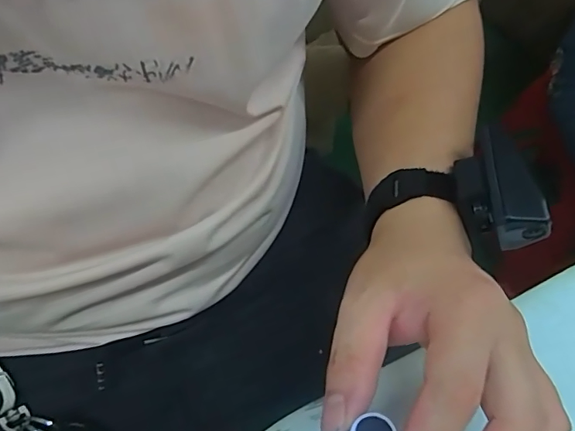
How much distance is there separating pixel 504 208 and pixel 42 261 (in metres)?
0.240

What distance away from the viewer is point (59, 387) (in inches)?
13.11

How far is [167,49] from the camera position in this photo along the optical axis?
0.228m

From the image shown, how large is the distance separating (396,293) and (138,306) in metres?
0.167

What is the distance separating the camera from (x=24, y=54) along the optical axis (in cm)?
22.7

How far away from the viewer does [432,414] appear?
0.552ft

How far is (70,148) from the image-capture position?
25.8 cm

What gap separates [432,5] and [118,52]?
0.213m

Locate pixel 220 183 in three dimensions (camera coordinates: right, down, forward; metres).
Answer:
(-0.039, -0.018, 0.295)

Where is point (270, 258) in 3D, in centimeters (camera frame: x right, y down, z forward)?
(-1.2, 3.4, 37.7)

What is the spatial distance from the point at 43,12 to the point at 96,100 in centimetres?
5.5

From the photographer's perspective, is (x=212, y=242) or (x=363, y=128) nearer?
(x=212, y=242)

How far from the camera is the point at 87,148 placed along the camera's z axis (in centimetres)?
26.2

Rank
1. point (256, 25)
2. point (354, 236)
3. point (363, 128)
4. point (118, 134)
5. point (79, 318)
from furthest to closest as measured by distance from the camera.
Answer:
point (354, 236) > point (363, 128) > point (79, 318) > point (118, 134) > point (256, 25)

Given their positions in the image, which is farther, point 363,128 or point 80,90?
point 363,128

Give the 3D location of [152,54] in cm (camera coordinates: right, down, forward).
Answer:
(-5.9, -7.0, 22.8)

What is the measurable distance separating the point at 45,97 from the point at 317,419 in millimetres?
217

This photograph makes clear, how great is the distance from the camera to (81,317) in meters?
0.292

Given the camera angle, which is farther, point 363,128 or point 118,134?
point 363,128

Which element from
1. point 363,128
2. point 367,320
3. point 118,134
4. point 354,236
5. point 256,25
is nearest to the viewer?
point 367,320

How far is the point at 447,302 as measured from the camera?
0.193m

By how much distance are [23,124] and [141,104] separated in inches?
2.13

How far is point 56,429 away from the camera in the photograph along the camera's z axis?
336 millimetres
